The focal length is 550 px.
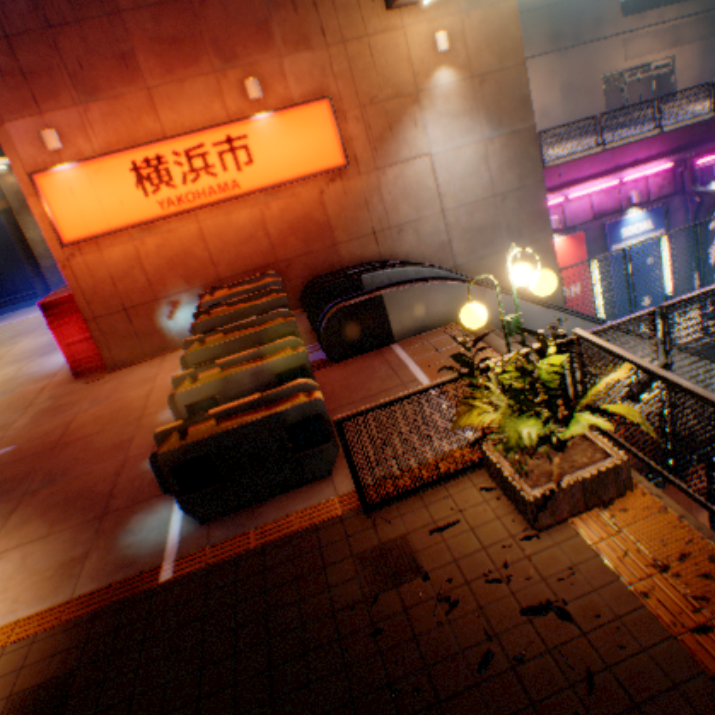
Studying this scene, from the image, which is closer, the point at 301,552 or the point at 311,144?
the point at 301,552

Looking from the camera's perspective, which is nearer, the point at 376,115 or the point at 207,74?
the point at 207,74

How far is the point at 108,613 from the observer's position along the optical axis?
5.89 meters

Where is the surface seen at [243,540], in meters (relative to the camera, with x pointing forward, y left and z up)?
(6.29, 1.24, -1.99)

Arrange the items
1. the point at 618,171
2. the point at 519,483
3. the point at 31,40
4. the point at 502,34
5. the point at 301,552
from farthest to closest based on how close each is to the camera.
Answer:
the point at 618,171, the point at 502,34, the point at 31,40, the point at 301,552, the point at 519,483

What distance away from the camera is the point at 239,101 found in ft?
40.4

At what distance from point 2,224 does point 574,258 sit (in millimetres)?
33228

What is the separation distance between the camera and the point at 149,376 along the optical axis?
12552mm

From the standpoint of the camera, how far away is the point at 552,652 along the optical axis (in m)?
4.05

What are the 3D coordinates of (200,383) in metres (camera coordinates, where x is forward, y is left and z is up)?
(8.05, 2.22, -0.34)

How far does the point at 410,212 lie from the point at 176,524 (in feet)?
32.1

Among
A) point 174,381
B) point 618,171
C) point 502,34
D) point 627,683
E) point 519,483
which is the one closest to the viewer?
point 627,683

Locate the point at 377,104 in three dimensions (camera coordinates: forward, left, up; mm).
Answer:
(12895, -528, 6185)

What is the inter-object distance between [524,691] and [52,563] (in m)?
5.71

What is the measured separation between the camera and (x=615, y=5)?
3685 centimetres

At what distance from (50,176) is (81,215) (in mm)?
974

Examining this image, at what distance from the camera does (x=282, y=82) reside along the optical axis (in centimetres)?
1235

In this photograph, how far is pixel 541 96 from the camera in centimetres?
3803

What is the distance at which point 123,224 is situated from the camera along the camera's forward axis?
12570 mm

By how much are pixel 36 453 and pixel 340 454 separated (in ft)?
20.6

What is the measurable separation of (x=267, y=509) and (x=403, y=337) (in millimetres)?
4626

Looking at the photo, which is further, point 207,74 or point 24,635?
point 207,74

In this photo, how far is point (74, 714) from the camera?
4896mm
